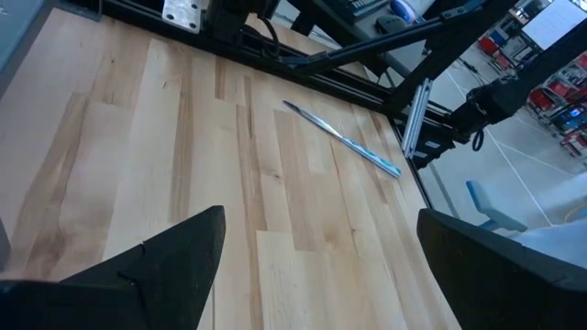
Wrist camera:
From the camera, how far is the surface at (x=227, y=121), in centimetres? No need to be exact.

38 centimetres

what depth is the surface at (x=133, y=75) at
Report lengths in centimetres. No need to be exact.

34 centimetres

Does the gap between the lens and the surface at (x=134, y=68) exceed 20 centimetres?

Yes

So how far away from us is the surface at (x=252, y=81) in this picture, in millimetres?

452 millimetres

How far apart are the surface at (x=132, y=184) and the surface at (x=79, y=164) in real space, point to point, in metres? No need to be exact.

0.05 metres

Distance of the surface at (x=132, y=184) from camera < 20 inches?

Yes

